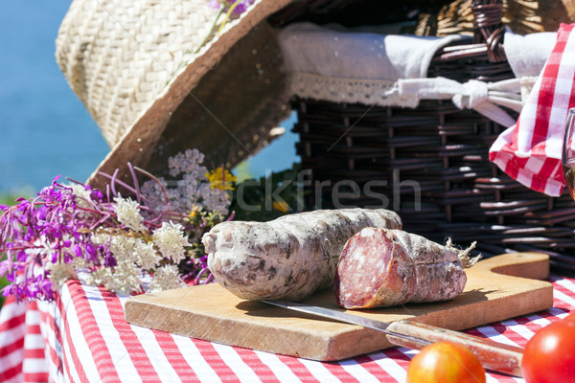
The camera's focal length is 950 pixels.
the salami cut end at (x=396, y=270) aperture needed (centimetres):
5.8
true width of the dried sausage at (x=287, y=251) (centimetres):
6.6
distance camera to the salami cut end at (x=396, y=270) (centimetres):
72.8
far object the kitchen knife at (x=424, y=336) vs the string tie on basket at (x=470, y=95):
string tie on basket
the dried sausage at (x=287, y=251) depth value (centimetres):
74.8
